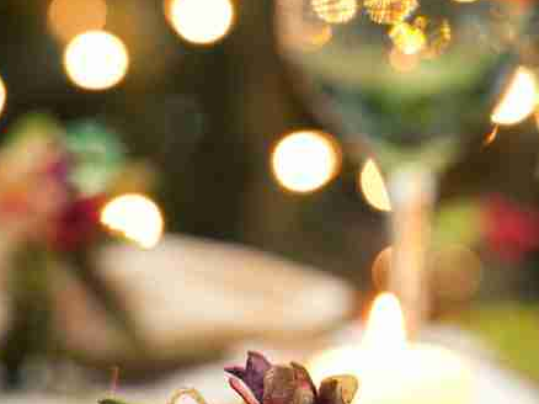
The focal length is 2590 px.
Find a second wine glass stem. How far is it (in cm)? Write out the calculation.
Position in the image: (410, 242)
Edges: (410, 165), (414, 336)
Apparent size = √((414 − 410)² + (336 − 165)²) = 171 px
True size ≈ 7.5 cm
Depth = focal length × true size / apparent size = 2590 × 7.5 / 171 = 113.6 cm
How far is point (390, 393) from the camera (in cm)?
82.0
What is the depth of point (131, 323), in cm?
115.0
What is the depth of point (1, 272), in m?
1.137
